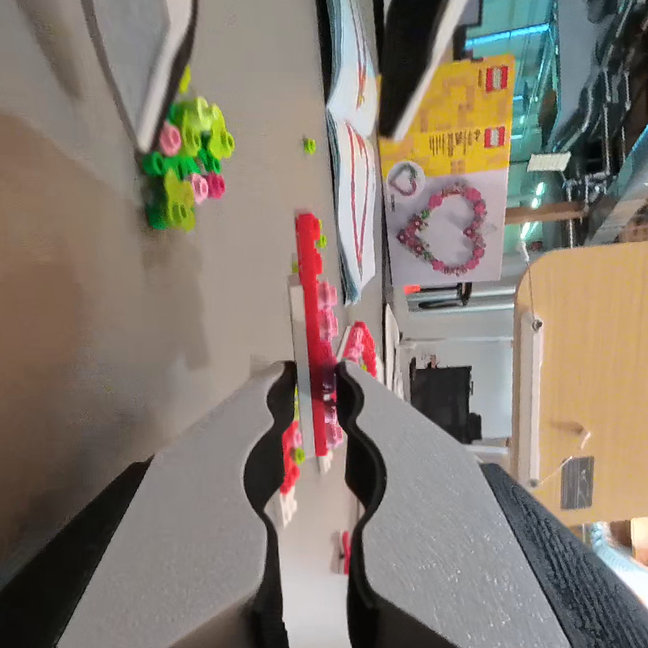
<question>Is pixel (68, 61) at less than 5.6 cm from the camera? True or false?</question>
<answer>False</answer>
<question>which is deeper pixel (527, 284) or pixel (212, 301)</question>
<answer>Pixel (527, 284), I'd say.</answer>
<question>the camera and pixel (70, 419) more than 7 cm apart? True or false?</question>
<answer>True</answer>
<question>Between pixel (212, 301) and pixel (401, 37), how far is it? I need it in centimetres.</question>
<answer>Looks like 8.5 cm.</answer>
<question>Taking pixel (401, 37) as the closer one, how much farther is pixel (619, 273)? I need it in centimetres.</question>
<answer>46.2 cm farther.</answer>
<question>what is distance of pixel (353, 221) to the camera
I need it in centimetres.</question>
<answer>That's 41.8 cm.</answer>
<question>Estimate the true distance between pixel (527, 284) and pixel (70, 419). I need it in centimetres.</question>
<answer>Around 56.1 cm.</answer>
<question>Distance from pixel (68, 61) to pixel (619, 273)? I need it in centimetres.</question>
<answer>Best guess: 61.1 cm.</answer>
